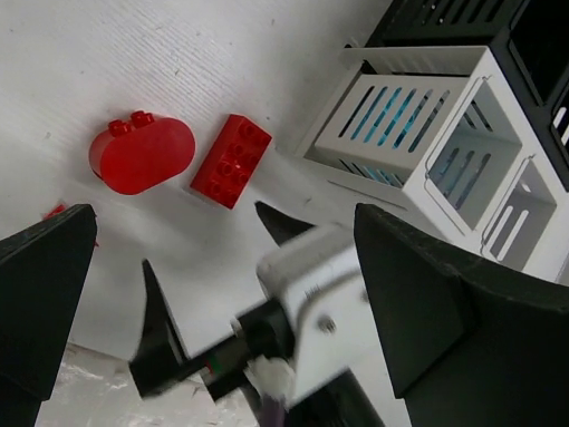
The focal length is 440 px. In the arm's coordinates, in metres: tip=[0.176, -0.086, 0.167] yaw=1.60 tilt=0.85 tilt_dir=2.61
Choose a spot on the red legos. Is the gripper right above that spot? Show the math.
Red legos: at (231, 161)
Spot straight below the gripper: (114, 156)
Offset right in the image ≈ 0.088 m
Offset up in the image ≈ -0.015 m
Image right, in the arm's axes = (cos(yaw), sin(yaw)) = (cos(1.60), sin(1.60)) = (-0.029, 1.000)
Image up, in the arm's axes = (-sin(yaw), cos(yaw)) = (-1.000, -0.029)
Move = offset right × image right + offset up × image up = 0.088 × (-0.029, 1.000) + (-0.015) × (-1.000, -0.029) = (0.012, 0.088) m
New position = tip + move = (0.176, -0.086) + (0.012, 0.088) = (0.188, 0.002) m
Length of the move = √(0.012² + 0.088²) = 0.089 m
Lined up (within 0.02 m)? 0.089 ≥ 0.02, so no
